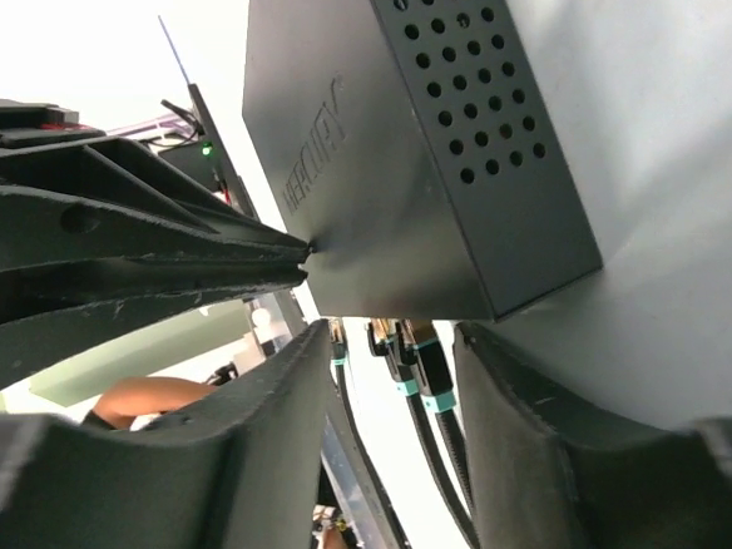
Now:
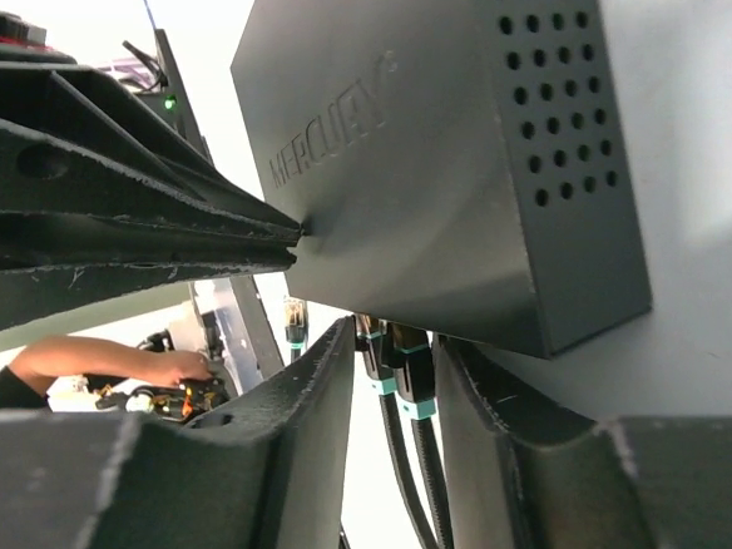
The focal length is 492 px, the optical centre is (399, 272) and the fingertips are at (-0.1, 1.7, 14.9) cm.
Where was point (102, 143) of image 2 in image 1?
[128, 197]
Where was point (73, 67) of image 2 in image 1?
[102, 138]
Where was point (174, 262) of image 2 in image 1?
[198, 289]
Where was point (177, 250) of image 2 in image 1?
[199, 278]
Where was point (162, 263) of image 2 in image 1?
[188, 291]
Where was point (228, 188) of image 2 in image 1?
[240, 220]
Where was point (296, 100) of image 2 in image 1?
[289, 136]
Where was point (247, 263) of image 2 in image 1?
[262, 283]
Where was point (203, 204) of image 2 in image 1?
[216, 237]
